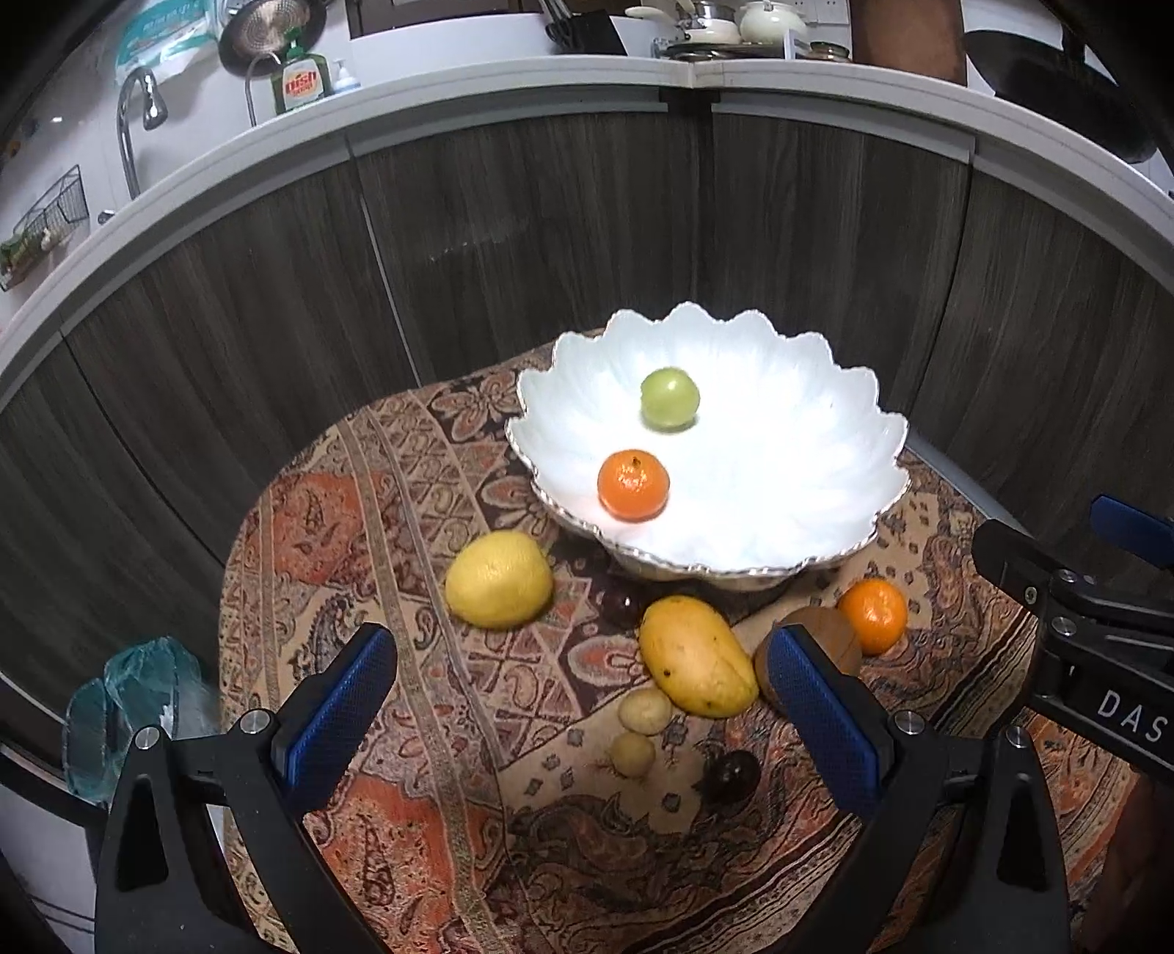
(1) What distance is there between the small orange fruit at (x=633, y=481) and the white scalloped bowl at (x=784, y=475)?
Solution: about 0.129 m
(2) Determine the physical width of the small orange fruit at (x=633, y=481).
Solution: about 0.047 m
(3) Camera distance of the small orange fruit at (x=633, y=481)?
Solution: about 0.285 m
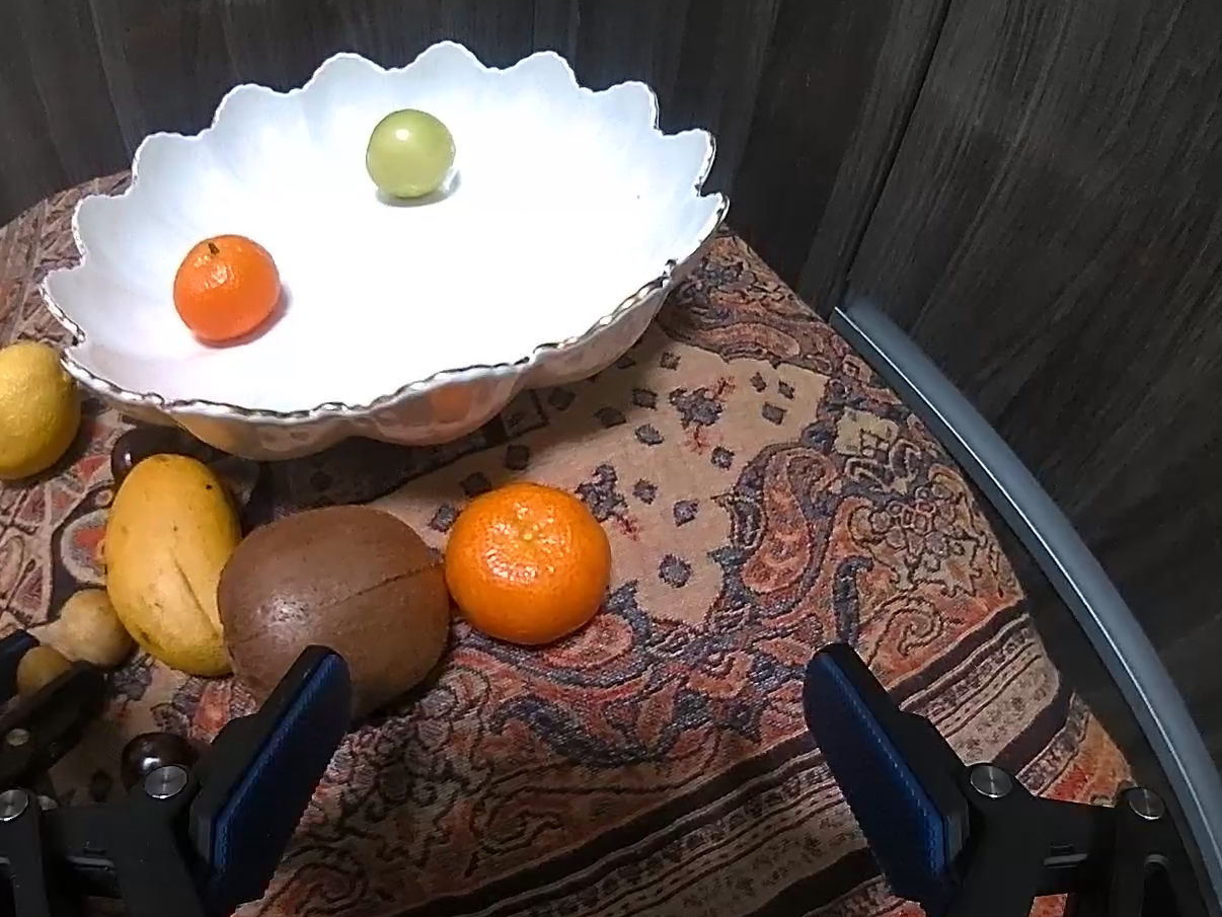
(4) What distance is there between the green fruit at (x=412, y=146) and the white bowl at (x=417, y=315)?
Solution: about 0.099 m
(5) Determine the physical width of the tangerine at (x=525, y=557).
Solution: about 0.044 m
(6) Camera distance of the green fruit at (x=412, y=146)?
Solution: about 0.272 m
